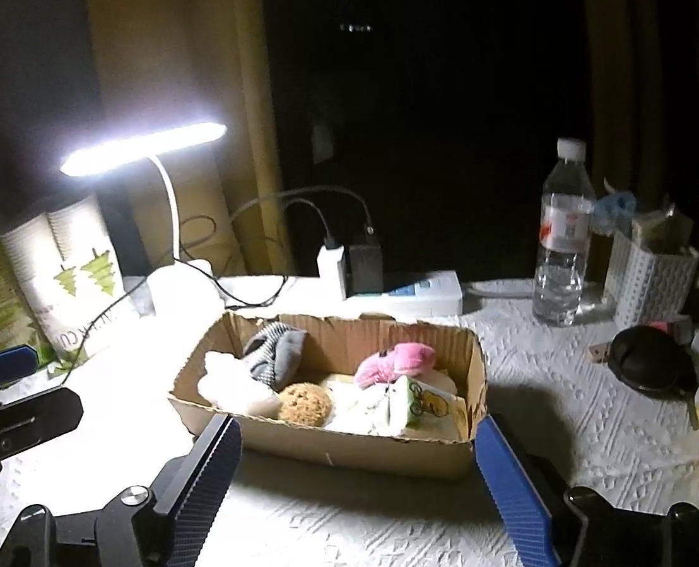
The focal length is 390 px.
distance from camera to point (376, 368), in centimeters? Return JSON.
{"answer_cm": 33}
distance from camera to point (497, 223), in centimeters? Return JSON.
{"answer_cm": 72}
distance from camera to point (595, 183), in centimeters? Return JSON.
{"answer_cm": 81}
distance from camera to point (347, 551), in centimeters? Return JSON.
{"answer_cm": 23}
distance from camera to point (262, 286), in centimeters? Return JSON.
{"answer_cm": 56}
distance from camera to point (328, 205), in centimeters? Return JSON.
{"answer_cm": 69}
